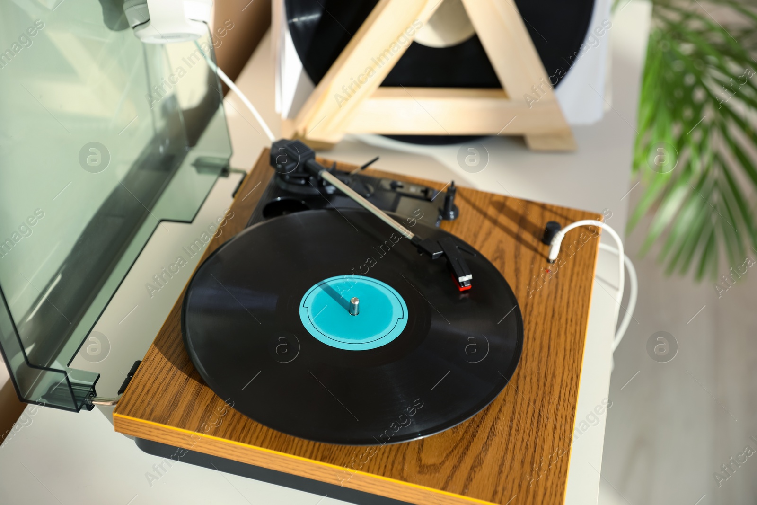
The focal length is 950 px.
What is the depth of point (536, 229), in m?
0.995
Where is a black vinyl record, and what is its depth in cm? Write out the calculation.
Location: (336, 378)
Edges: (185, 309), (518, 357)
Span in the image = sqrt((518 - 185)^2 + (357 - 309)^2) = 336 px
Actual span: about 29.5 cm
Depth = focal length * actual span / span in the image = 950 * 29.5 / 336 = 83.4 cm
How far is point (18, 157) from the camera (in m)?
0.810
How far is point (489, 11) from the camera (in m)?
1.084
